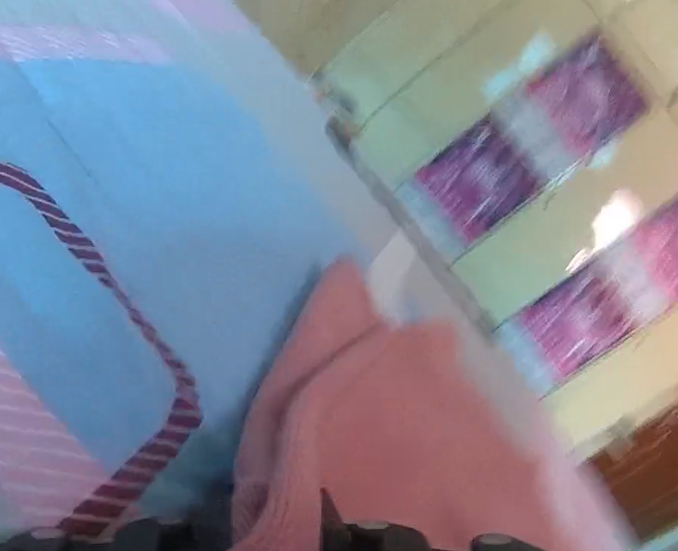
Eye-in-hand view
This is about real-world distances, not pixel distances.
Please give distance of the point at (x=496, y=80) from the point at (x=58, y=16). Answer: 2.21 metres
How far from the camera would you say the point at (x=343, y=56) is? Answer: 2.32 metres
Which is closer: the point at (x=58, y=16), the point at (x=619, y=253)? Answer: the point at (x=58, y=16)
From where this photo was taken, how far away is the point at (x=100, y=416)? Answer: 0.12 metres
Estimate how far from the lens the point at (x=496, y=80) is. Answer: 2.18 metres
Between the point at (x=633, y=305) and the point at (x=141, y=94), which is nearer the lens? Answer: the point at (x=141, y=94)
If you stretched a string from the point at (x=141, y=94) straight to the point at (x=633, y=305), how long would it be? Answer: 2.45 metres
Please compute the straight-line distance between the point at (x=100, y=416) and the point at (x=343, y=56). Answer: 2.41 metres
